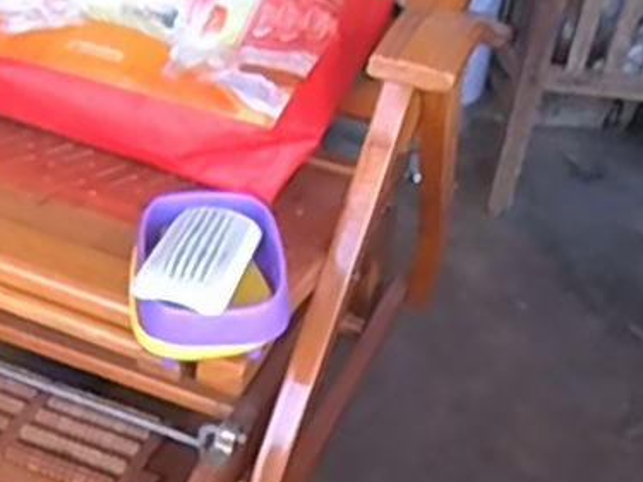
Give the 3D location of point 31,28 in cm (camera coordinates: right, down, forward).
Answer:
(-29.7, -21.9, 103.3)

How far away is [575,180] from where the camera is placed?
7.116ft

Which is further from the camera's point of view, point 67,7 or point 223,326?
point 67,7

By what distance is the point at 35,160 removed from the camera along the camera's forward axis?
982mm

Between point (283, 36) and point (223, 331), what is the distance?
44.0 centimetres

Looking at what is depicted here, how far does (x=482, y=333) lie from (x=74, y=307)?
34.49 inches

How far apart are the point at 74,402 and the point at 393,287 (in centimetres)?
54.5

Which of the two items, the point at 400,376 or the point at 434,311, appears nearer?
the point at 400,376

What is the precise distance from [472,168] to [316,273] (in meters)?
1.157

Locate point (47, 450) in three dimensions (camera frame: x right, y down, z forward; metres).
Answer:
(-0.261, 0.199, 0.960)

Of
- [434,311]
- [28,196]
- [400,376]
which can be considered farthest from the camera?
[434,311]

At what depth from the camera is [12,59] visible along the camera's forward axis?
3.307ft

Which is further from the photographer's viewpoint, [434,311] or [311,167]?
[434,311]

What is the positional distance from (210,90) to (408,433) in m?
0.560

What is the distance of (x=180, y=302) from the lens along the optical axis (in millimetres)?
698

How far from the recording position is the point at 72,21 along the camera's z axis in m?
1.049

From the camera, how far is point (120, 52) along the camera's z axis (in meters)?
1.014

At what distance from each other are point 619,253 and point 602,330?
0.299 m

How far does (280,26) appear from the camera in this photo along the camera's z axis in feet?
3.454

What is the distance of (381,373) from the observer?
141.2 cm

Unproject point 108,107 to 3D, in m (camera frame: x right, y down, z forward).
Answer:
(-0.213, -0.135, 1.021)

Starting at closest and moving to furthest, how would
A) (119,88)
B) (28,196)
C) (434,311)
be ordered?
(28,196) < (119,88) < (434,311)

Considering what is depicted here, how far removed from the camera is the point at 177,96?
39.43 inches
